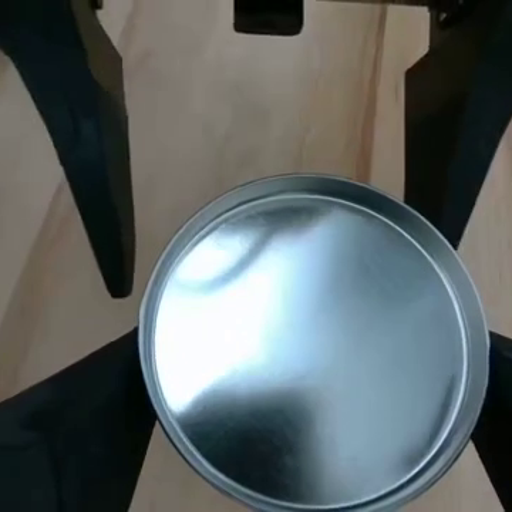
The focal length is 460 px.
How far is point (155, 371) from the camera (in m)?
0.083
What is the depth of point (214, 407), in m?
0.081
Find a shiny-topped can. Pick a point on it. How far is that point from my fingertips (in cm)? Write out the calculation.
Where the fingertips would meet: pixel (312, 337), depth ≈ 10.9 cm
Shiny-topped can: pixel (316, 333), depth ≈ 8.7 cm
Forward = object depth − fingertip depth = 8.7 − 10.9 = -2.2 cm
Right of the fingertips ≈ -0.1 cm
Down from the fingertips ≈ -0.4 cm
Distance = √(forward² + right² + down²) = √((-2.2)² + (-0.1)² + (-0.4)²) = 2.2 cm
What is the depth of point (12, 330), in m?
0.180
